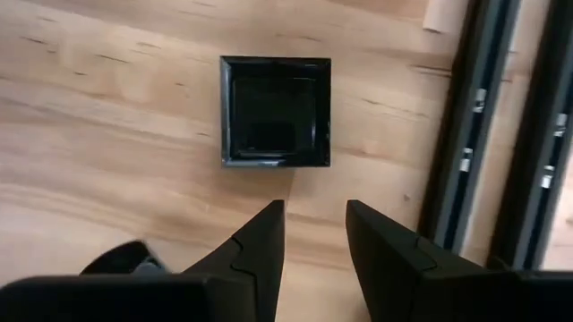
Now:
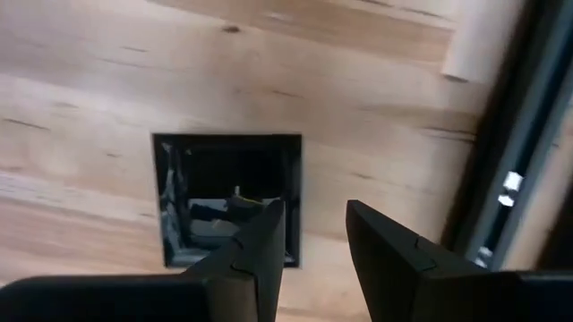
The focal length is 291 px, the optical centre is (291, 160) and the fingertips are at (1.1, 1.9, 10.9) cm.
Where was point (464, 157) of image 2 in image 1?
[445, 88]
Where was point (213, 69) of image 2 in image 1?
[258, 18]
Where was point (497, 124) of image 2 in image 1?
[465, 61]
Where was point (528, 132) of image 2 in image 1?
[484, 71]
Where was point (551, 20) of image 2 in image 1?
out of view
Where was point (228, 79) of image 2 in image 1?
[268, 25]
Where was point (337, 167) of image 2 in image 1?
[353, 94]
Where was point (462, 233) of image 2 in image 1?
[449, 145]
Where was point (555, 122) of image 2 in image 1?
[500, 64]
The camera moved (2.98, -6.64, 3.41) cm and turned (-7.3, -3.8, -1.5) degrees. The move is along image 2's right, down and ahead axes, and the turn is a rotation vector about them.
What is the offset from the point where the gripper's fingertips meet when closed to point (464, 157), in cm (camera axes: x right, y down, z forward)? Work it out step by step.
In image 1: (445, 88)
Lens distortion: small
Corrected for the turn = (445, 88) rotated by (7.3, 3.8, 1.5) degrees = (480, 48)
Disparity in y = 48 - 157 = -109 px
Pixels from centre = 48 - 160 = -112 px
Depth = (focal length * move down - pixels from centre * move ahead) / disparity = (291 * (-6.64) - (-112) * 3.41) / (-109) = (-1932.24 - (-381.92)) / (-109) = -1550.32 / (-109) = 14.2 cm
Right of the camera = (x - centre x) * depth / focal length = (464 - 291) * 14.2 / 291 = 8.4 cm
Down from the camera = (y - centre y) * depth / focal length = (157 - 160) * 14.2 / 291 = -0.1 cm
From the fingertips = (right, down, depth) - fingertips = (8.4, -0.1, 14.2) - (1.1, 1.9, 10.9) = (7.3, -2.0, 3.3) cm
Would the fingertips close on that exact spot? no
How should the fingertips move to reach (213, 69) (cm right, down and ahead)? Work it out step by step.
In image 1: (258, 18)
Lens distortion: small
Corrected for the turn = (258, 18) rotated by (7.3, 3.8, 1.5) degrees = (280, -31)
Disparity in y = -31 - 69 = -100 px
Pixels from centre = -31 - 160 = -191 px
Depth = (focal length * move down - pixels from centre * move ahead) / disparity = (291 * (-6.64) - (-191) * 3.41) / (-100) = (-1932.24 - (-651.31)) / (-100) = -1280.93 / (-100) = 12.8 cm
Right of the camera = (x - centre x) * depth / focal length = (213 - 291) * 12.8 / 291 = -3.4 cm
Down from the camera = (y - centre y) * depth / focal length = (69 - 160) * 12.8 / 291 = -4.0 cm
From the fingertips = (right, down, depth) - fingertips = (-3.4, -4.0, 12.8) - (1.1, 1.9, 10.9) = (-4.5, -5.9, 1.9) cm
Would the fingertips close on that exact spot? no
